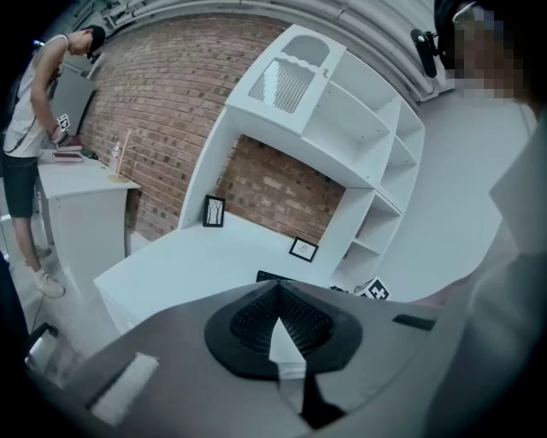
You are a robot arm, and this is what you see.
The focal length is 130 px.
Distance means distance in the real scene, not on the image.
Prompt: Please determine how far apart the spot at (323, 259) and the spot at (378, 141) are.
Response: About 71.6 cm

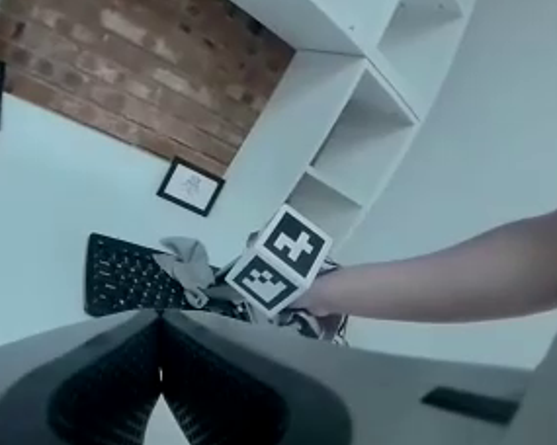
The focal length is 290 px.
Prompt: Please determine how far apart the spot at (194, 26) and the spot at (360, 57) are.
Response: About 39.8 cm

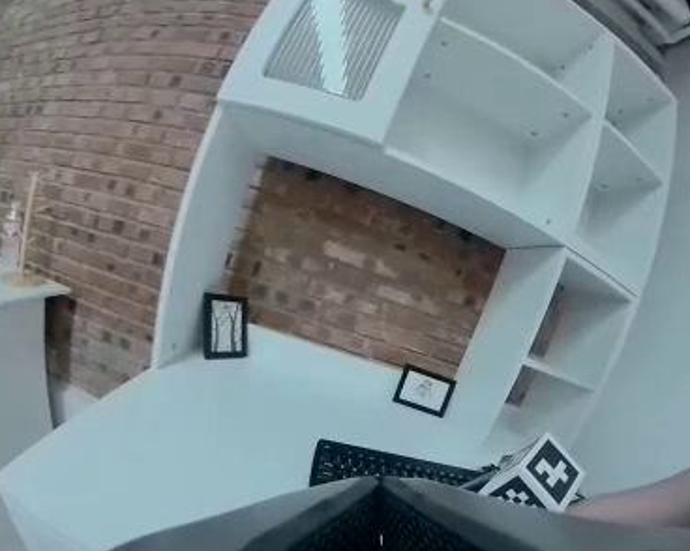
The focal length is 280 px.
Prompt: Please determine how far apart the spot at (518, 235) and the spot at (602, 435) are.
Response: About 61.7 cm

